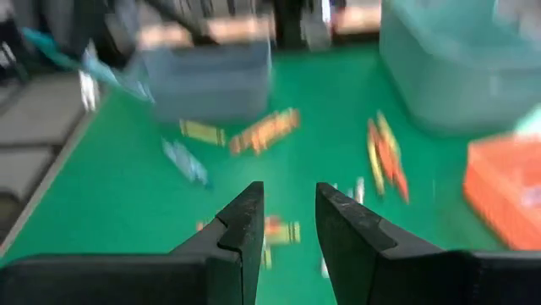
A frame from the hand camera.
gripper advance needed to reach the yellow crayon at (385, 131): 26.8 cm
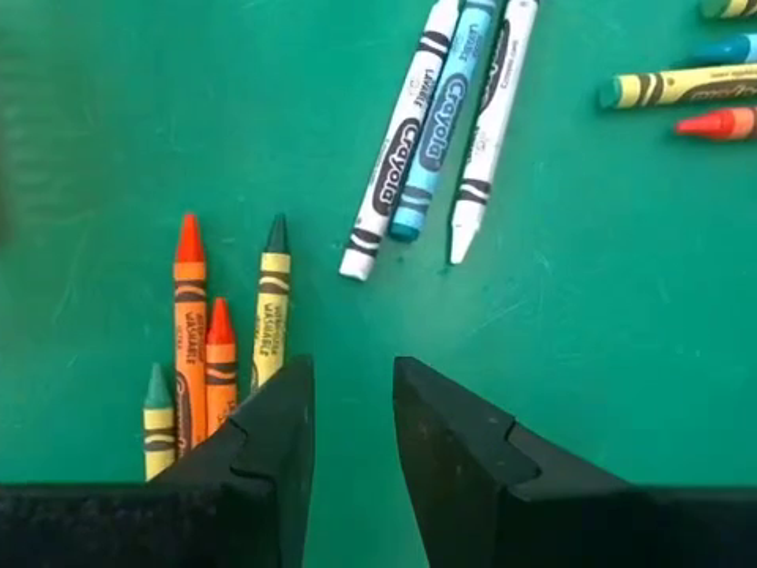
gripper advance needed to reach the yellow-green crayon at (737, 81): 5.7 cm
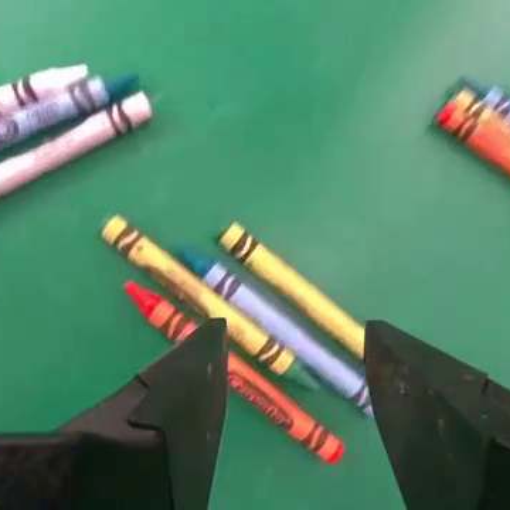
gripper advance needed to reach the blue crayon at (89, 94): 7.0 cm
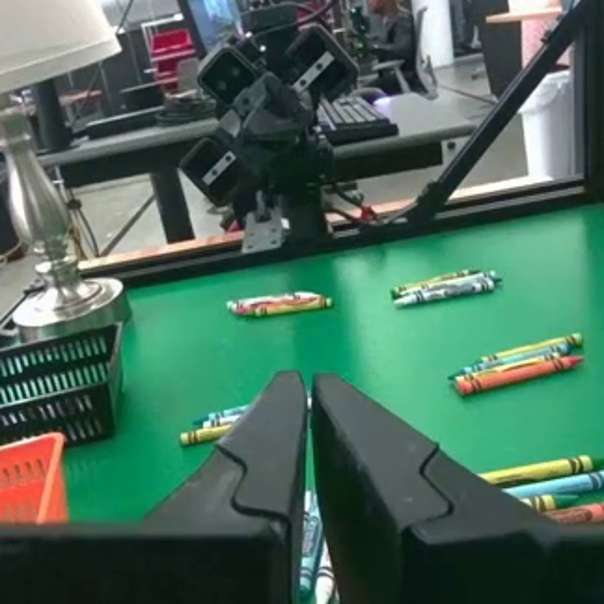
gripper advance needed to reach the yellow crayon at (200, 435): 28.0 cm
